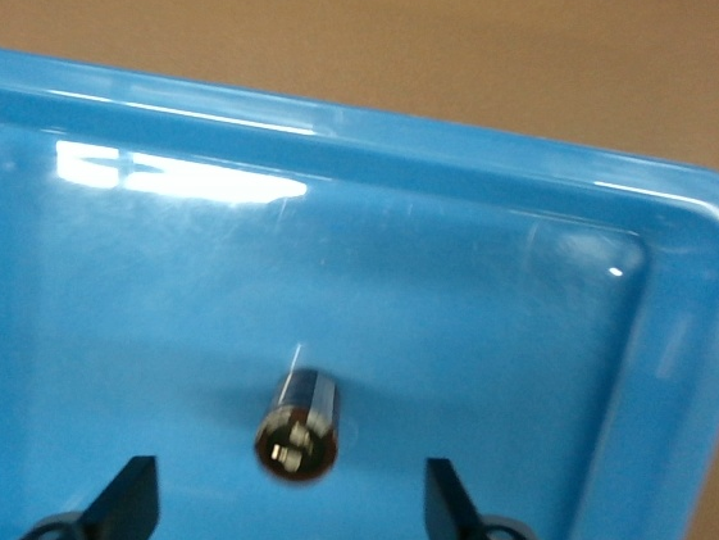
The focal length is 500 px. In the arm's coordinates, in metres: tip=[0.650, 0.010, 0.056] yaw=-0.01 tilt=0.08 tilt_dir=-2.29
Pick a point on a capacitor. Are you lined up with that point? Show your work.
Capacitor: at (296, 440)
Spot straight below the gripper: (293, 478)
Gap right in the image: about 0.002 m
Gap up in the image: about 0.013 m
Image right, in the arm's axes = (cos(yaw), sin(yaw)) = (cos(-0.01), sin(-0.01)) = (1.000, -0.010)
Image up, in the arm's axes = (-sin(yaw), cos(yaw)) = (0.010, 1.000)
Move = gap right * image right + gap up * image up = 0.002 * (1.000, -0.010) + 0.013 * (0.010, 1.000) = (0.002, 0.013) m
New position = tip + move = (0.650, 0.010) + (0.002, 0.013) = (0.652, 0.023) m
Length of the move = sqrt(0.002^2 + 0.013^2) = 0.013 m
Lined up (within 0.02 m)? 0.013 < 0.02, so yes
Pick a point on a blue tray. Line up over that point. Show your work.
Blue tray: at (133, 244)
Spot straight below the gripper: (293, 478)
Gap right in the image: about -0.071 m
Gap up in the image: about 0.080 m
Image right, in the arm's axes = (cos(yaw), sin(yaw)) = (cos(-0.01), sin(-0.01)) = (1.000, -0.010)
Image up, in the arm's axes = (-sin(yaw), cos(yaw)) = (0.010, 1.000)
Move = gap right * image right + gap up * image up = -0.071 * (1.000, -0.010) + 0.080 * (0.010, 1.000) = (-0.070, 0.081) m
New position = tip + move = (0.650, 0.010) + (-0.070, 0.081) = (0.580, 0.091) m
Length of the move = sqrt((-0.070)^2 + 0.081^2) = 0.107 m
Already lined up (within 0.02 m)? 0.107 >= 0.02, so no
